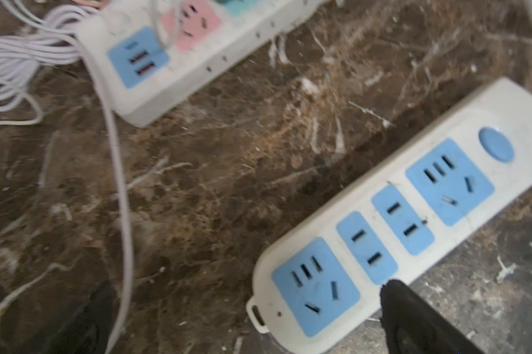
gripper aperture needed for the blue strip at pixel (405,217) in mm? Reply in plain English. It's about 16 mm across.
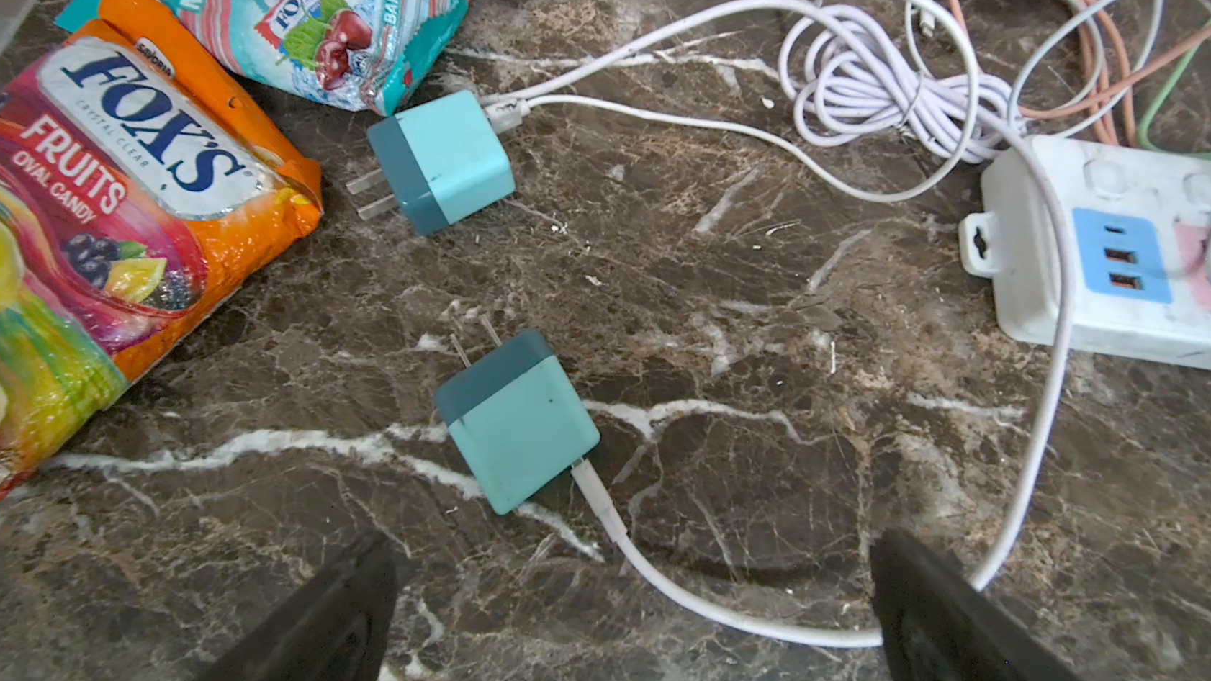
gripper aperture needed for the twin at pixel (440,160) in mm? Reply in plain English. It's about 44 mm across.
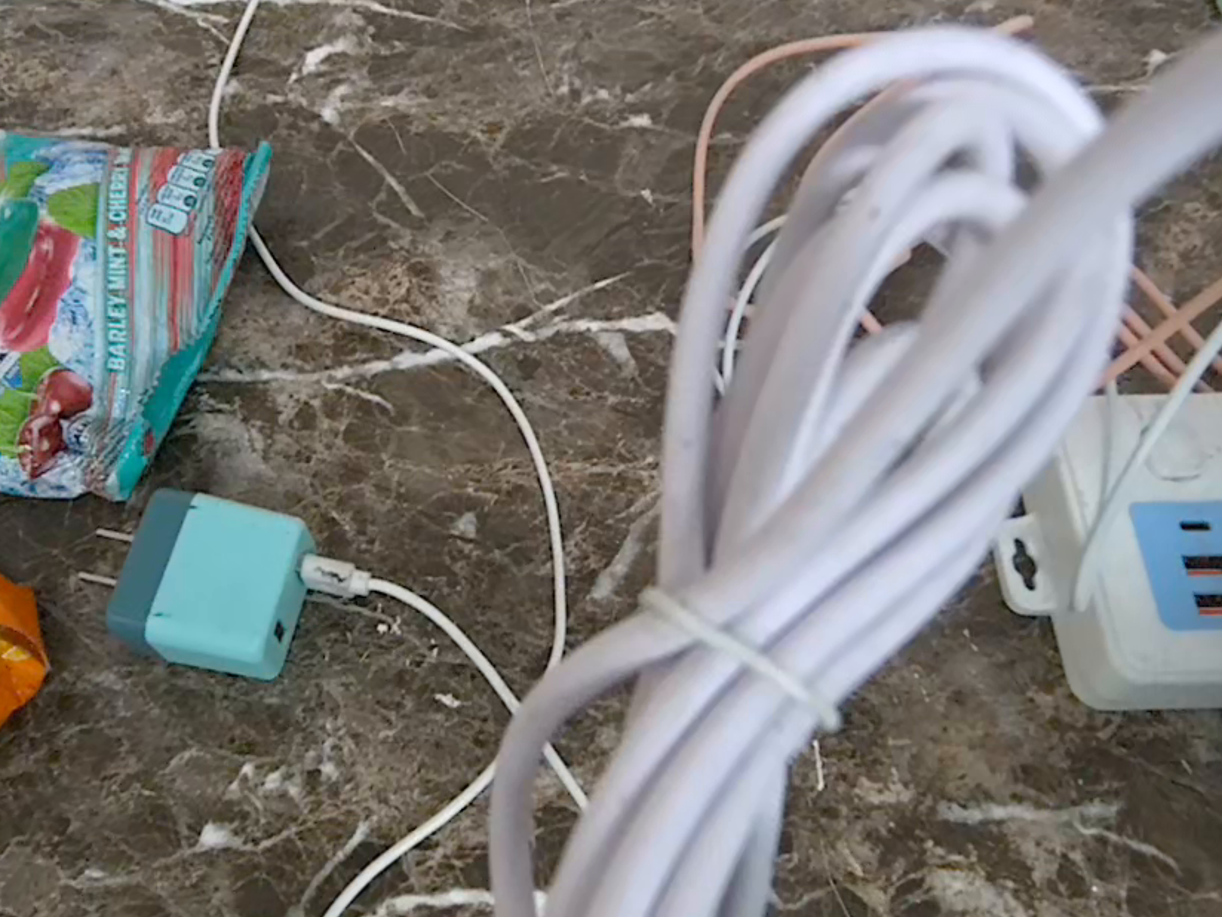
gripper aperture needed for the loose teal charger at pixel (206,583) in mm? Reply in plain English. It's about 49 mm across.
